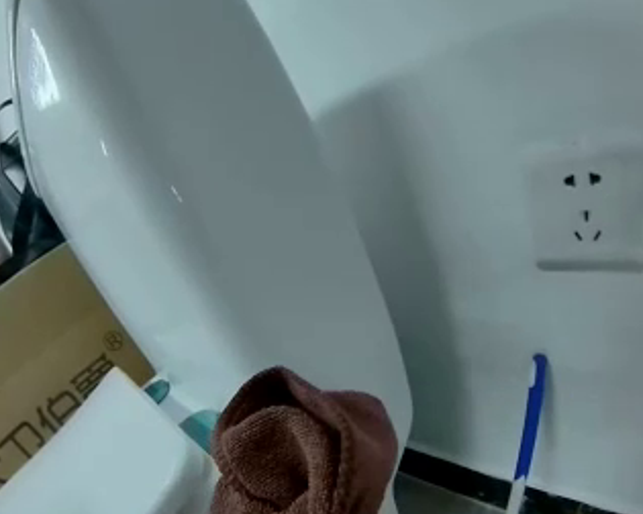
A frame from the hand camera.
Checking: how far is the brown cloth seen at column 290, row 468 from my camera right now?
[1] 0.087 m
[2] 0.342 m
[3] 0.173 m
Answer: 1
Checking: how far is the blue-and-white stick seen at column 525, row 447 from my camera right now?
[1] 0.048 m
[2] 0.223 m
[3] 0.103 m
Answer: 2
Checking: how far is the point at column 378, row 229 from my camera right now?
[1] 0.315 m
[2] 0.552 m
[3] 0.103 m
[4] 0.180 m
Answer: 1
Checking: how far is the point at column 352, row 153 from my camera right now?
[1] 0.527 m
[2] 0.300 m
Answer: 2
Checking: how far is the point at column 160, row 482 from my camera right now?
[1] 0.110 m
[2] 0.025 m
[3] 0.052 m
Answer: 1
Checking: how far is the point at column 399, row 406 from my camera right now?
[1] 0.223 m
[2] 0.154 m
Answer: 1
